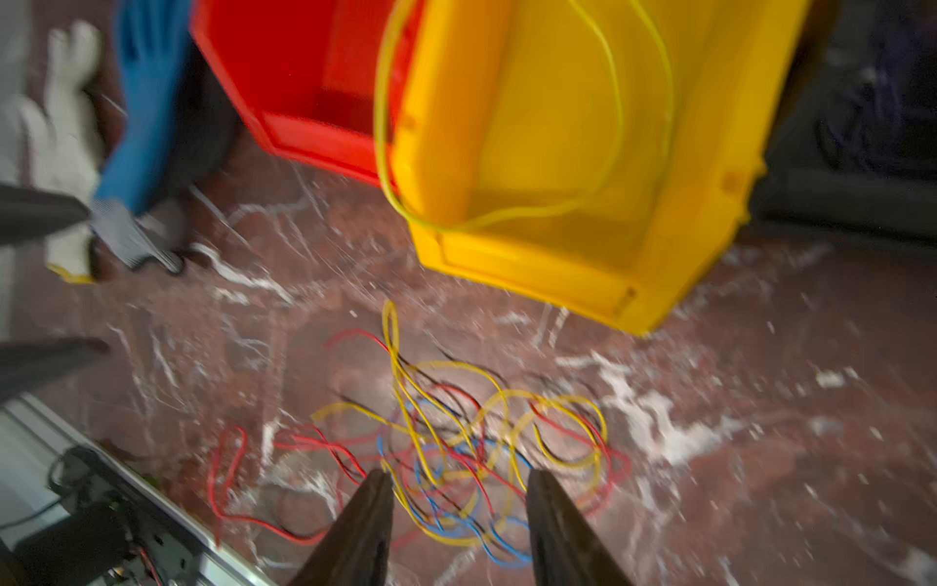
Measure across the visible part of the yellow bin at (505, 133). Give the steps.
Actual size ~ 12.3 cm
Edges: (408, 81), (757, 176)
Size in pixels = sqrt((757 - 408)**2 + (176 - 81)**2) = 362 px
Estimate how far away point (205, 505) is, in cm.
30.5
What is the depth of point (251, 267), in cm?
26.6
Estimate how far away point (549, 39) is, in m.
0.18
